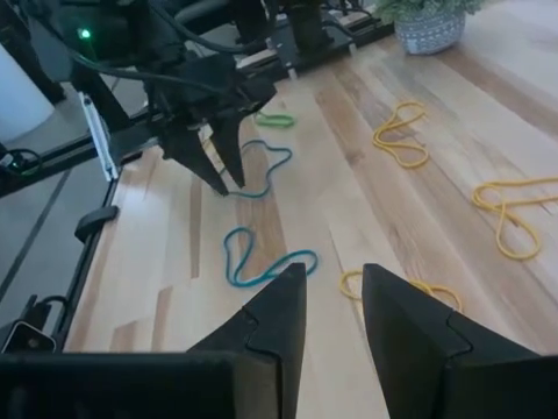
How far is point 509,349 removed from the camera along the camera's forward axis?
0.059 m

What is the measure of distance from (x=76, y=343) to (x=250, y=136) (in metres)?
0.325

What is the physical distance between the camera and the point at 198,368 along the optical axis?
36 millimetres

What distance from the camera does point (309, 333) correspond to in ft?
0.927

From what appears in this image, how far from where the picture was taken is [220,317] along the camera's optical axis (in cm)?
32.5

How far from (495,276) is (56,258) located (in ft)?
7.457

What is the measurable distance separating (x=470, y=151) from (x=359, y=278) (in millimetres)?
174

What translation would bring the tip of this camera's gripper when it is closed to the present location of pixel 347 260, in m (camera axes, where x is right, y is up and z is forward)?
(0.041, -0.023, 0.211)

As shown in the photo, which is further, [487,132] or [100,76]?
[100,76]

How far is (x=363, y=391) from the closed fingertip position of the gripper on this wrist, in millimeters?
167

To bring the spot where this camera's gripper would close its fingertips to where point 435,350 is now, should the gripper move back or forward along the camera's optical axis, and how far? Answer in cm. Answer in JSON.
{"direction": "back", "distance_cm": 4.7}

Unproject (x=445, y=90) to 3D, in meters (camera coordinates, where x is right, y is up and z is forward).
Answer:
(0.203, 0.145, 0.450)

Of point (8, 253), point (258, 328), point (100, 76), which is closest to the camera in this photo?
point (258, 328)

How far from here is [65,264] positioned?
2.010 m

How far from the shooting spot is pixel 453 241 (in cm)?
29.3

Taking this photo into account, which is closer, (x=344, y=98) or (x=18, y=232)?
(x=344, y=98)

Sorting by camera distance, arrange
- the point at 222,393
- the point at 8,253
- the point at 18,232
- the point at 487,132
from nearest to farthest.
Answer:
the point at 222,393 → the point at 487,132 → the point at 8,253 → the point at 18,232

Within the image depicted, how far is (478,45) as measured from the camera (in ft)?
1.630

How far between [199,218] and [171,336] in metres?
0.149

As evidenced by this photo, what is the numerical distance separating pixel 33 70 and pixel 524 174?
4594 millimetres

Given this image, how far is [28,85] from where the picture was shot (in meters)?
3.670

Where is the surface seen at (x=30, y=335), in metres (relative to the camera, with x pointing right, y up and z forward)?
(-0.216, -0.110, 0.339)

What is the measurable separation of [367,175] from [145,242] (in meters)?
0.261

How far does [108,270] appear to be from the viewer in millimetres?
430

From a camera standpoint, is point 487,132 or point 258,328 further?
point 487,132

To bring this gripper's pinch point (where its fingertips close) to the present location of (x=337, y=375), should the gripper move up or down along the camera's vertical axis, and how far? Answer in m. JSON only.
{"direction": "down", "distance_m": 0.092}

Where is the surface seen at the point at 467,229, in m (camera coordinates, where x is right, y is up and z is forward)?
(0.152, -0.016, 0.296)
